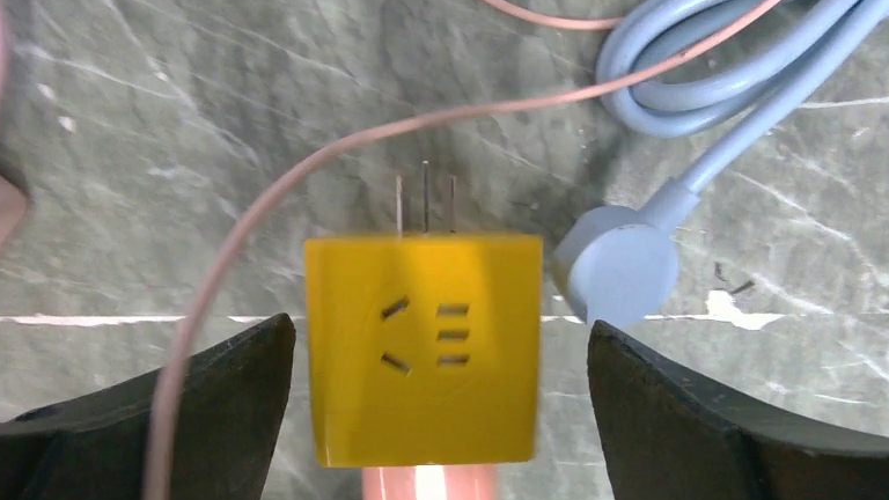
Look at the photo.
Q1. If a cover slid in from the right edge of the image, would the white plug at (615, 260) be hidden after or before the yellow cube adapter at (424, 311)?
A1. before

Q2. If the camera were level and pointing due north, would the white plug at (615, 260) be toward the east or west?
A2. east

